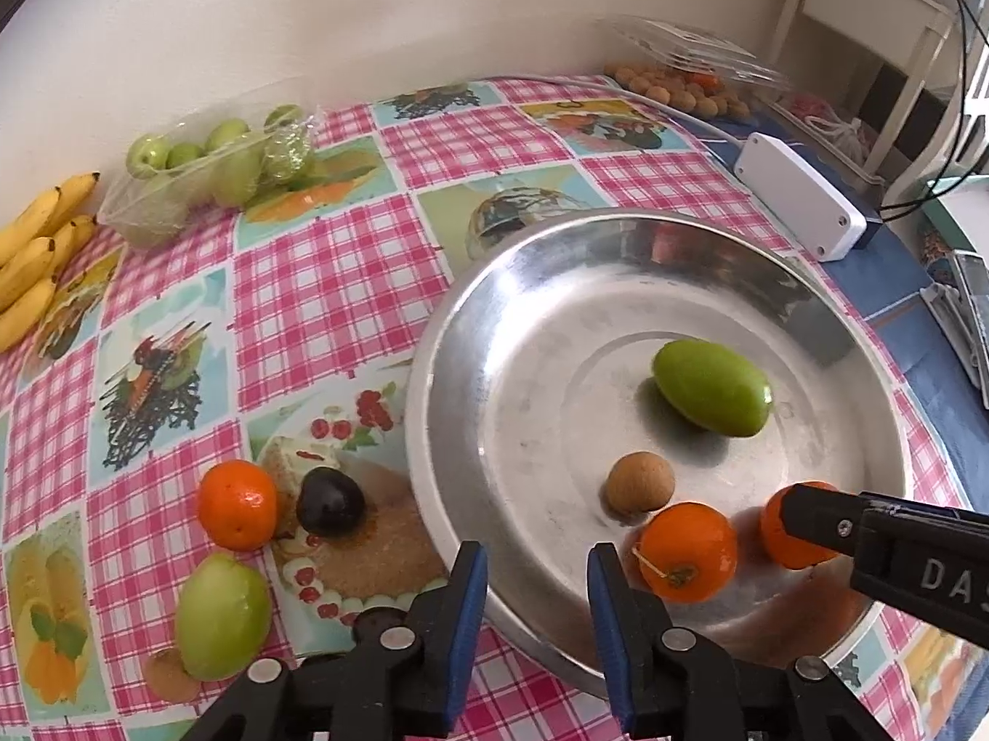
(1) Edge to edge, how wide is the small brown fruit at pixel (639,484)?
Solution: 28 mm
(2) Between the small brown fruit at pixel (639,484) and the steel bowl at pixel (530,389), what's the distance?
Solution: 67 mm
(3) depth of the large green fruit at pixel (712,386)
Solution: 171 mm
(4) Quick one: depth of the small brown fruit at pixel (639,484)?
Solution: 164 mm
